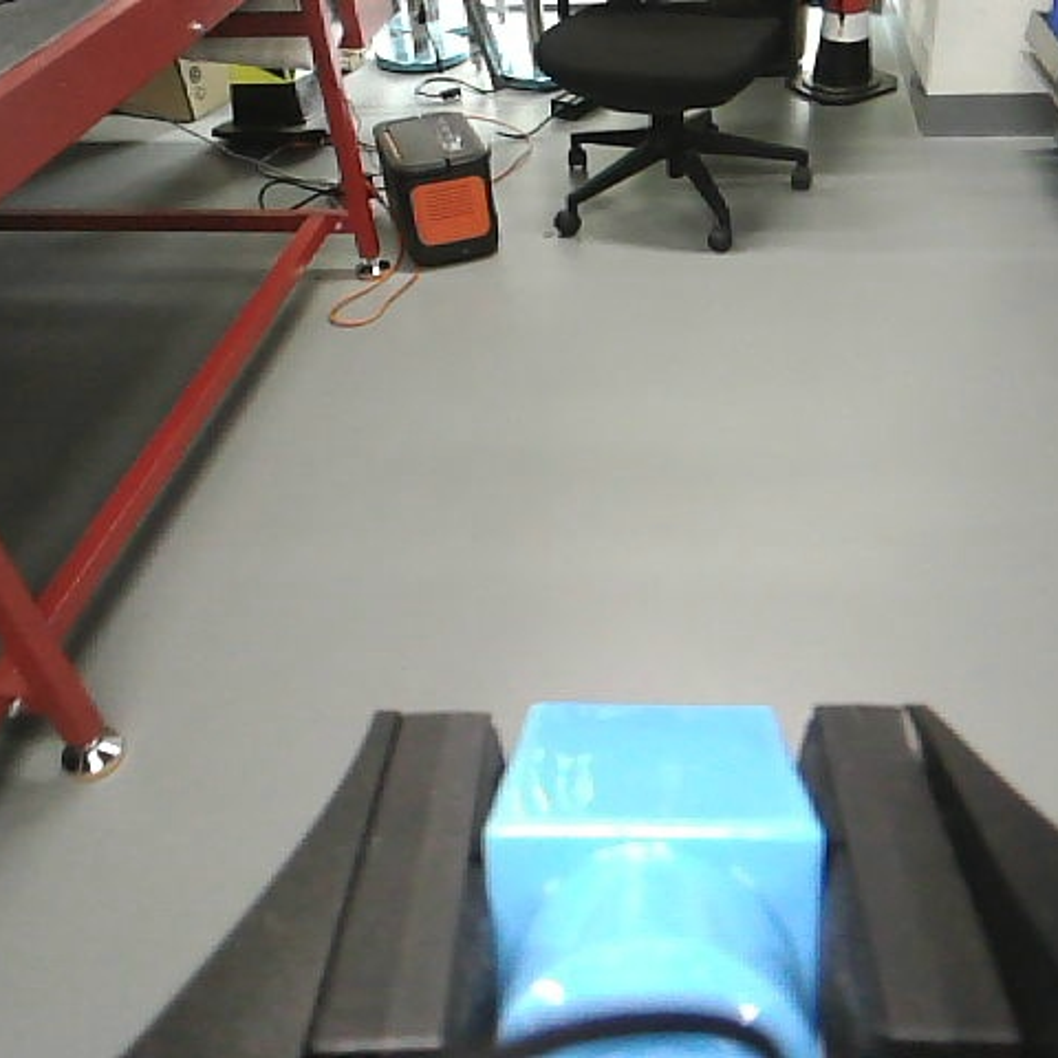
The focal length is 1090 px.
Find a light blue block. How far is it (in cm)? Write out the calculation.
Position in the image: (653, 816)
Edges: (485, 877), (824, 882)
Apparent size = sqrt((824 - 485)^2 + (882 - 877)^2) = 339 px
Real size: about 3.0 cm
Depth = focal length * real size / apparent size = 1090 * 3.0 / 339 = 9.6 cm
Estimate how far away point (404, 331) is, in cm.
226.9
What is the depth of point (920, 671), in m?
1.524
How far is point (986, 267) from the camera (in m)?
2.358
